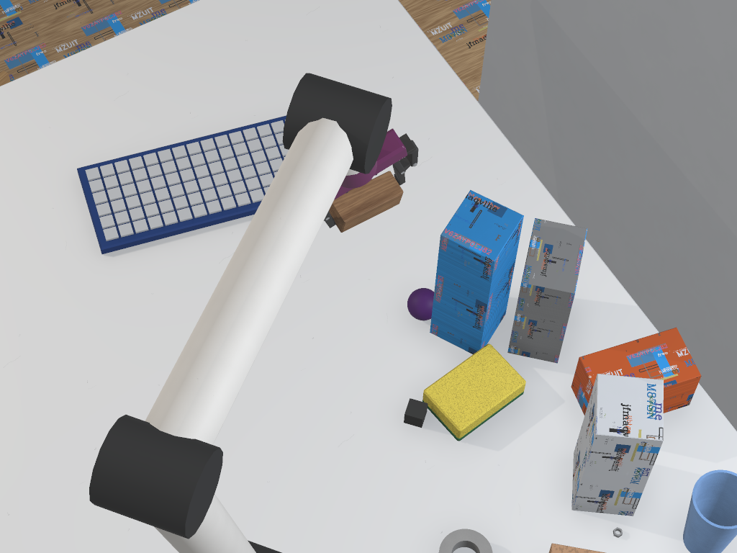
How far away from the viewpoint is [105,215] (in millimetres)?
2087

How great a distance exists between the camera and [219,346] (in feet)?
4.313

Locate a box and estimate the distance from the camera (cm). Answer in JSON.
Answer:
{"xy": [475, 272], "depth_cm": 186.0}

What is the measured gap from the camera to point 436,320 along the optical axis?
1.992 m

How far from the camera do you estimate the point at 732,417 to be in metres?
2.609

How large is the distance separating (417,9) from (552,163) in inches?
30.15

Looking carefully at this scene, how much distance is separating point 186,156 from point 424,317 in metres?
0.386

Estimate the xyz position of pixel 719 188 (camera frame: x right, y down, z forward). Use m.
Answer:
(0.492, -0.124, 2.328)

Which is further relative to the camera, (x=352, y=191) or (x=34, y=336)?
(x=34, y=336)

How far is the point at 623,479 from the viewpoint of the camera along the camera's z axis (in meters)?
1.824

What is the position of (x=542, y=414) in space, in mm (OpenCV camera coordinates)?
(206, 164, 1972)

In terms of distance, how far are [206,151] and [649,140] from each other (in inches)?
27.37

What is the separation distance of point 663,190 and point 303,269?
0.673 meters

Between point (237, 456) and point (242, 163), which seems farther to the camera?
point (242, 163)

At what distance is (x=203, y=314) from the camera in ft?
4.427

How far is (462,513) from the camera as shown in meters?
1.903

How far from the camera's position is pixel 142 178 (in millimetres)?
2114

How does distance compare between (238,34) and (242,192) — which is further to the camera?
(238,34)
